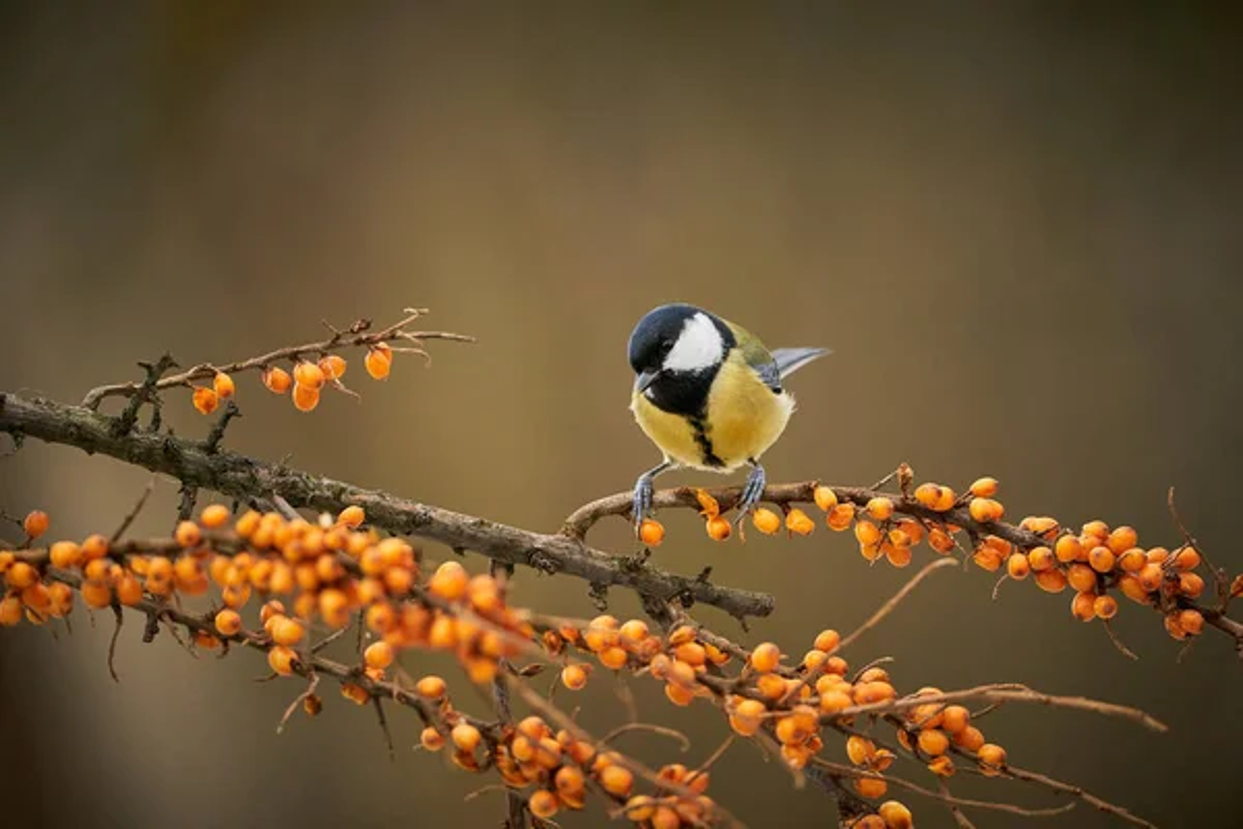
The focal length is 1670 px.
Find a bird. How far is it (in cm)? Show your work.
Pixel: (707, 396)
Edge pixels: (692, 305), (740, 519)
Span in the image = √((740 - 692)² + (519 - 305)²) = 219 px
Real span ≈ 7.7 cm
Depth = focal length × real span / span in the image = 1670 × 7.7 / 219 = 58.7 cm
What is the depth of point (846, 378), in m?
0.767
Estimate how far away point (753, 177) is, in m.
0.774
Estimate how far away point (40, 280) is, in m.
0.732
